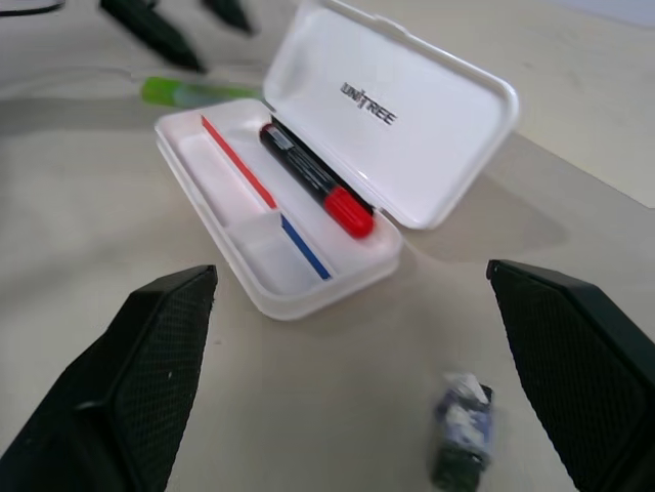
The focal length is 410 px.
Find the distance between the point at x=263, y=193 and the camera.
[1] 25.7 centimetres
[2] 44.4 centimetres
[1] 25.7 centimetres
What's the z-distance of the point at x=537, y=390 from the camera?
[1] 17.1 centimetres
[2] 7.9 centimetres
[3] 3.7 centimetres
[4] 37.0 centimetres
[2] 7.9 centimetres
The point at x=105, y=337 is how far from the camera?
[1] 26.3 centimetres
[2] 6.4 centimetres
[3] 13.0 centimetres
[2] 6.4 centimetres
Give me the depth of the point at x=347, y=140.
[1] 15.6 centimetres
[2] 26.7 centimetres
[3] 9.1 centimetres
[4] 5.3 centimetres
[2] 26.7 centimetres
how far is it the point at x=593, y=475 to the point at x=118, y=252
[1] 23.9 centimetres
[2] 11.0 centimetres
[1] 23.9 centimetres
